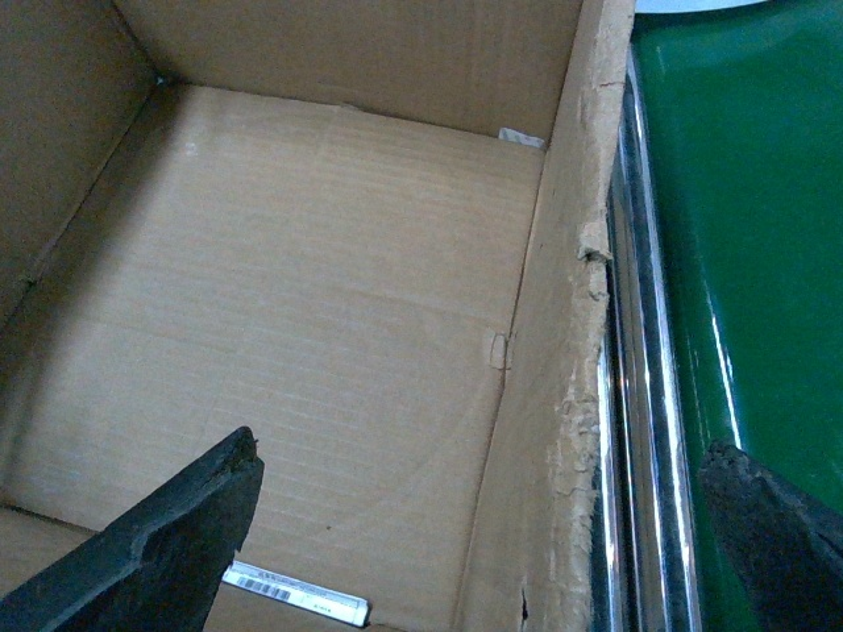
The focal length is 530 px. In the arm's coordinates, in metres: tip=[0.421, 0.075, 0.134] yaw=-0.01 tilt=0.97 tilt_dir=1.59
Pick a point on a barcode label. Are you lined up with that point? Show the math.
Barcode label: at (297, 594)
Going straight down, the gripper lands at: (462, 528)
Gap right in the image ≈ -0.080 m
Gap up in the image ≈ -0.031 m
Image right, in the arm's axes = (cos(yaw), sin(yaw)) = (cos(-0.01), sin(-0.01)) = (1.000, -0.010)
Image up, in the arm's axes = (-sin(yaw), cos(yaw)) = (0.010, 1.000)
Move = gap right * image right + gap up * image up = -0.080 * (1.000, -0.010) + (-0.031) * (0.010, 1.000) = (-0.080, -0.030) m
New position = tip + move = (0.421, 0.075) + (-0.080, -0.030) = (0.341, 0.045) m
Length of the move = sqrt((-0.080)^2 + (-0.030)^2) = 0.085 m
Lined up (within 0.02 m)? 0.085 >= 0.02, so no
